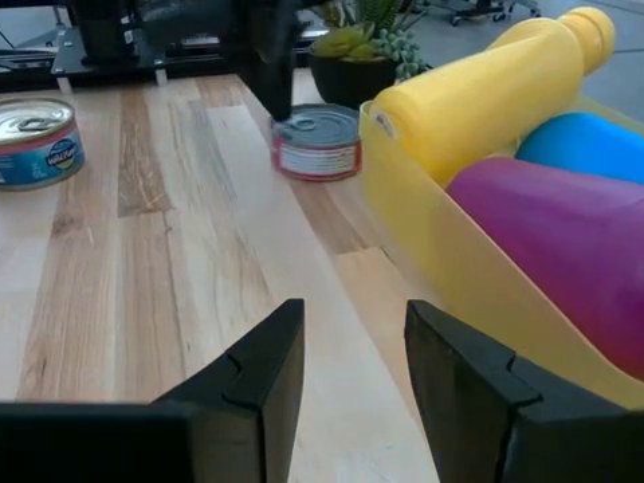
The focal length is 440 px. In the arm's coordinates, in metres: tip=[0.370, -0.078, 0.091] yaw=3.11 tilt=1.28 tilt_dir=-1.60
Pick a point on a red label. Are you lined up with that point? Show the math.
Red label: pixel (317, 172)
Where the gripper would land if it went straight down: below the image
Error right in the image ≈ -0.008 m
Error up in the image ≈ 0.246 m
Image right, in the arm's axes = (cos(yaw), sin(yaw)) = (cos(3.11), sin(3.11)) = (-1.000, 0.032)
Image up, in the arm's axes = (-sin(yaw), cos(yaw)) = (-0.032, -1.000)
Move = error right × image right + error up × image up = -0.008 × (-1.000, 0.032) + 0.246 × (-0.032, -1.000) = (0.000, -0.246) m
Goal = tip + move = (0.370, -0.078) + (0.000, -0.246) = (0.370, -0.324) m
Length of the move = √(0.000² + (-0.246)²) = 0.246 m
Lined up (within 0.02 m)? 0.246 ≥ 0.02, so no
